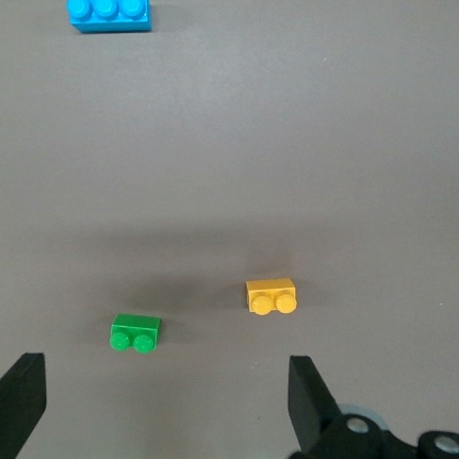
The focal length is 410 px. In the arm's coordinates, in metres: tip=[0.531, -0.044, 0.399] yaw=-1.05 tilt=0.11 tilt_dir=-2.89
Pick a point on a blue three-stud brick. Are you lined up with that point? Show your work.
Blue three-stud brick: at (110, 11)
Going straight down, the gripper lands at: (196, 195)
Gap right in the image ≈ -0.096 m
Gap up in the image ≈ 0.227 m
Image right, in the arm's axes = (cos(yaw), sin(yaw)) = (cos(-1.05), sin(-1.05)) = (0.498, -0.867)
Image up, in the arm's axes = (-sin(yaw), cos(yaw)) = (0.867, 0.498)
Move = gap right × image right + gap up × image up = -0.096 × (0.498, -0.867) + 0.227 × (0.867, 0.498) = (0.149, 0.196) m
Target = tip + move = (0.531, -0.044) + (0.149, 0.196) = (0.680, 0.152) m
Distance to move = √(0.149² + 0.196²) = 0.246 m
Lined up (within 0.02 m)? 0.246 ≥ 0.02, so no
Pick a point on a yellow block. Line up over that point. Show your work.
Yellow block: at (271, 296)
Going straight down, the gripper lands at: (196, 195)
Gap right in the image ≈ 0.097 m
Gap up in the image ≈ -0.128 m
Image right, in the arm's axes = (cos(yaw), sin(yaw)) = (cos(-1.05), sin(-1.05)) = (0.498, -0.867)
Image up, in the arm's axes = (-sin(yaw), cos(yaw)) = (0.867, 0.498)
Move = gap right × image right + gap up × image up = 0.097 × (0.498, -0.867) + (-0.128) × (0.867, 0.498) = (-0.063, -0.148) m
Target = tip + move = (0.531, -0.044) + (-0.063, -0.148) = (0.468, -0.192) m
Distance to move = √((-0.063)² + (-0.148)²) = 0.161 m
Already lined up (within 0.02 m)? 0.161 ≥ 0.02, so no
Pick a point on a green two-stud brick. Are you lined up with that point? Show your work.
Green two-stud brick: at (135, 333)
Going straight down, the gripper lands at: (196, 195)
Gap right in the image ≈ -0.083 m
Gap up in the image ≈ -0.179 m
Image right, in the arm's axes = (cos(yaw), sin(yaw)) = (cos(-1.05), sin(-1.05)) = (0.498, -0.867)
Image up, in the arm's axes = (-sin(yaw), cos(yaw)) = (0.867, 0.498)
Move = gap right × image right + gap up × image up = -0.083 × (0.498, -0.867) + (-0.179) × (0.867, 0.498) = (-0.197, -0.017) m
Target = tip + move = (0.531, -0.044) + (-0.197, -0.017) = (0.334, -0.061) m
Distance to move = √((-0.197)² + (-0.017)²) = 0.198 m
Lined up (within 0.02 m)? 0.198 ≥ 0.02, so no
